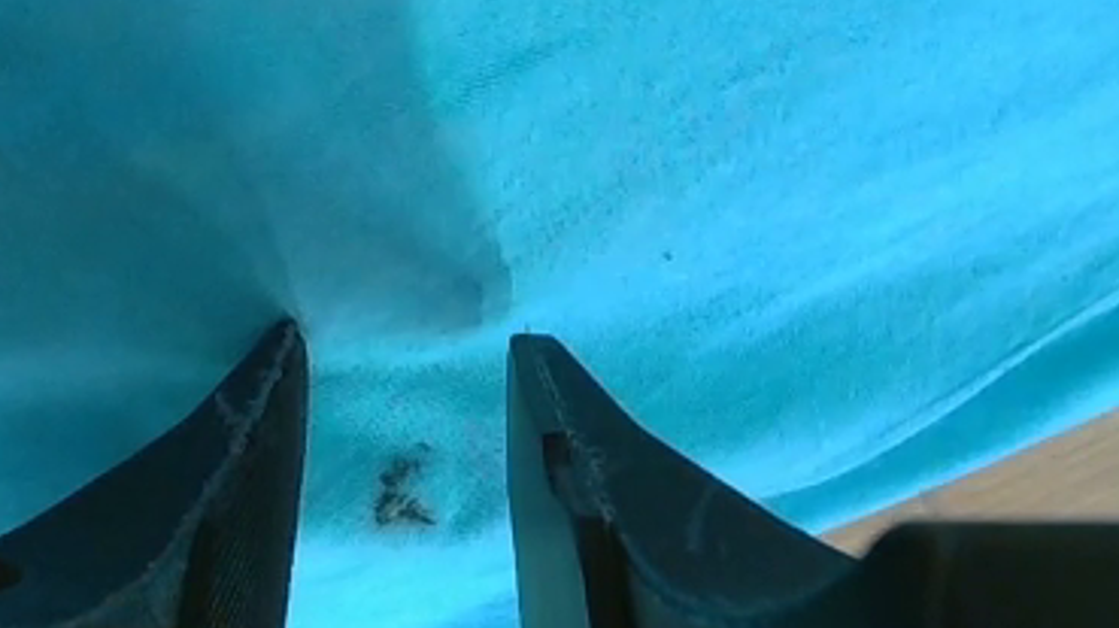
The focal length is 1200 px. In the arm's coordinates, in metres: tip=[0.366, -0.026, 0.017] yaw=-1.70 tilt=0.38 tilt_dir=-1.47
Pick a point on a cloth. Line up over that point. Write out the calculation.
Cloth: pixel (890, 56)
Where the gripper would land: (400, 328)
Error right in the picture: about 0.065 m
Error up in the picture: about 0.027 m
Picture right, in the arm's axes = (cos(yaw), sin(yaw)) = (cos(-1.70), sin(-1.70)) = (-0.129, -0.992)
Picture up, in the arm's axes = (-sin(yaw), cos(yaw)) = (0.992, -0.129)
Move = error right * picture right + error up * picture up = 0.065 * (-0.129, -0.992) + 0.027 * (0.992, -0.129) = (0.018, -0.068) m
Target = tip + move = (0.366, -0.026) + (0.018, -0.068) = (0.384, -0.094) m
Distance to move = sqrt(0.018^2 + (-0.068)^2) = 0.070 m
Already lined up (within 0.02 m)? 0.070 >= 0.02, so no
